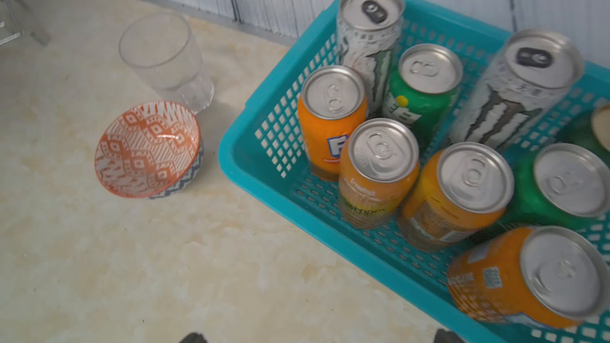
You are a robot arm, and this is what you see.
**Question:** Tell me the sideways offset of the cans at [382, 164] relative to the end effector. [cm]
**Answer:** About 4.6 cm to the right, I think.

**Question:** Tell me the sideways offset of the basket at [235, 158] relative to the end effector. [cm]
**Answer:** About 7.8 cm to the left, I think.

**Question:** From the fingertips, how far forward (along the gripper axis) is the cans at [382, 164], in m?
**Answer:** 0.131 m in the pointing direction.

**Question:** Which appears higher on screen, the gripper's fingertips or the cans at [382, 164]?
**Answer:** In the camera image, the cans at [382, 164] appears higher than the gripper's fingertips.

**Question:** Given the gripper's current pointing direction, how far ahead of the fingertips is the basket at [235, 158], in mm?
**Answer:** Approx. 155 mm.

